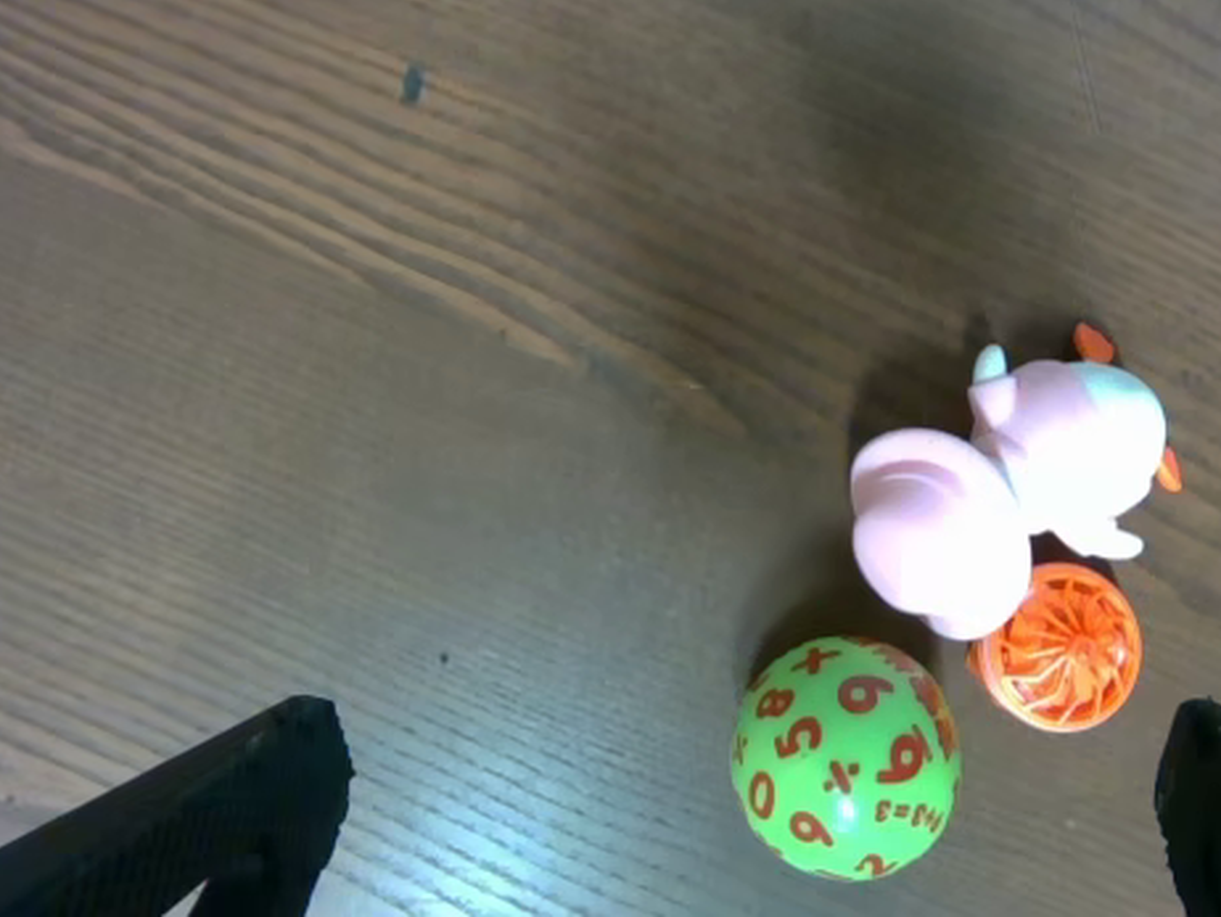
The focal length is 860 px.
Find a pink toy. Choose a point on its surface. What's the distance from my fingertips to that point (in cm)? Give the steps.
Where the fingertips would meet: pixel (728, 746), depth ~ 9.5 cm
Pink toy: pixel (1053, 471), depth ~ 25.9 cm
Forward = object depth - fingertip depth = 25.9 - 9.5 = 16.4 cm
Right of the fingertips ~ 9.6 cm
Down from the fingertips ~ -2.5 cm
Total distance = sqrt(forward**2 + right**2 + down**2) = sqrt(16.4**2 + 9.6**2 + (-2.5)**2) = 19.2 cm
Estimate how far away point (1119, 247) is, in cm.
31.5
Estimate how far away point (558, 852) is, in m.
0.273
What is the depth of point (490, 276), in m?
0.295
